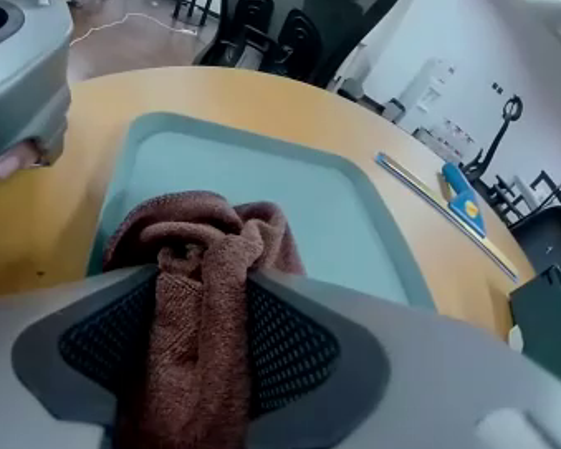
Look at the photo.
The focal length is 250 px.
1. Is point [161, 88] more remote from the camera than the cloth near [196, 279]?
Yes.
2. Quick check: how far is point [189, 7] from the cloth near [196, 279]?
419.0 centimetres.
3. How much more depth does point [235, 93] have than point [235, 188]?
9.0 centimetres.
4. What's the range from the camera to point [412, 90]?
321.7 centimetres.
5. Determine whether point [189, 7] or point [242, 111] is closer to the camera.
Point [242, 111].
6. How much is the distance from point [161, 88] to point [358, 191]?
23.7 centimetres.
